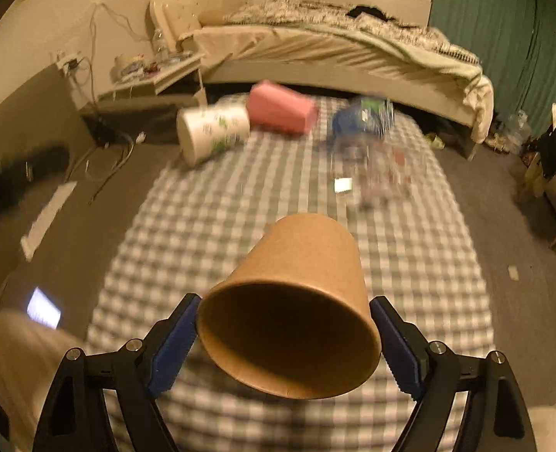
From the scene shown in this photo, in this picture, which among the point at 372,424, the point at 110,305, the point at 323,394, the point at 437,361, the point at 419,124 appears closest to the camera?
the point at 437,361

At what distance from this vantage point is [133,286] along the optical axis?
0.188 m

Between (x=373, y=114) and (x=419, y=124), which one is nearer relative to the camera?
(x=373, y=114)

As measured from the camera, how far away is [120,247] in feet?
0.697

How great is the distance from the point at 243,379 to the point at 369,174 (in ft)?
0.864

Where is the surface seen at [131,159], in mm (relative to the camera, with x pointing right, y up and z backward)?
(-475, 217, -649)

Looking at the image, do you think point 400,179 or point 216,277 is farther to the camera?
point 400,179

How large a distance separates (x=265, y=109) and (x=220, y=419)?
0.355 m

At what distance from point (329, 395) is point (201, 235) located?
0.584 feet

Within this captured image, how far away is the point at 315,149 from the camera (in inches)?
12.19

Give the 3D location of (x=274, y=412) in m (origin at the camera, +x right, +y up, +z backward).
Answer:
(-0.004, -0.130, -0.130)

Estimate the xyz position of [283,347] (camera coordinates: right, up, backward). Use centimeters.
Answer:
(0.3, -7.2, -12.8)

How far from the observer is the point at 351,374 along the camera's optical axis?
9.4 centimetres

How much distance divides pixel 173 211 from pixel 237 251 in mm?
90

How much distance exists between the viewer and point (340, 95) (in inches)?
54.58

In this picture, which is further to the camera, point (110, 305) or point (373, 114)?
point (373, 114)

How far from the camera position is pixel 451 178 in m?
1.081

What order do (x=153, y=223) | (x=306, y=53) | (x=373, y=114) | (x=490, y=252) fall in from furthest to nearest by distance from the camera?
(x=306, y=53) > (x=490, y=252) > (x=373, y=114) > (x=153, y=223)

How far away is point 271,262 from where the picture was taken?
0.092 m

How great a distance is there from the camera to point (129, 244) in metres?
0.214

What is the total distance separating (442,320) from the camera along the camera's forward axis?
16.5 cm

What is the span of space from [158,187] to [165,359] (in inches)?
9.52

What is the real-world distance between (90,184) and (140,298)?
65.7cm
